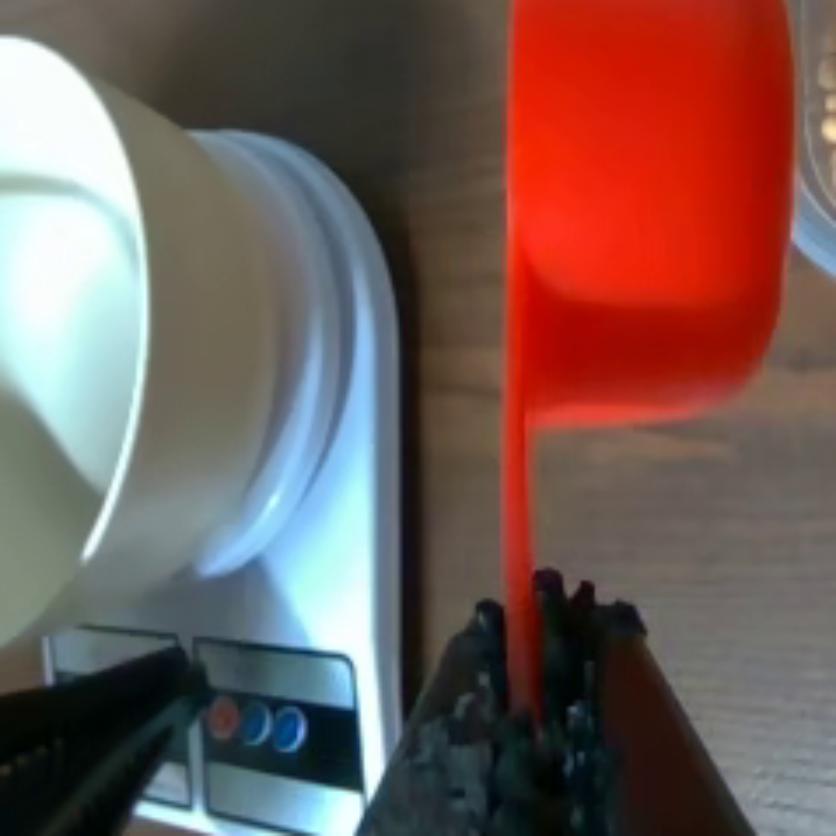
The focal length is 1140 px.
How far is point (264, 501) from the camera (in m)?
0.32
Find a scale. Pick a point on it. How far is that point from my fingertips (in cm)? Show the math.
Where the fingertips would meet: at (508, 726), depth ≈ 9.5 cm
Scale: at (285, 606), depth ≈ 33.1 cm
Ahead = object depth - fingertip depth = 33.1 - 9.5 = 23.6 cm
Right of the fingertips ≈ -6.6 cm
Down from the fingertips ≈ 5.2 cm
Total distance = √(ahead² + right² + down²) = √(23.6² + (-6.6)² + 5.2²) = 25.1 cm
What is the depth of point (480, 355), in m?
0.33
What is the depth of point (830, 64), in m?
0.22
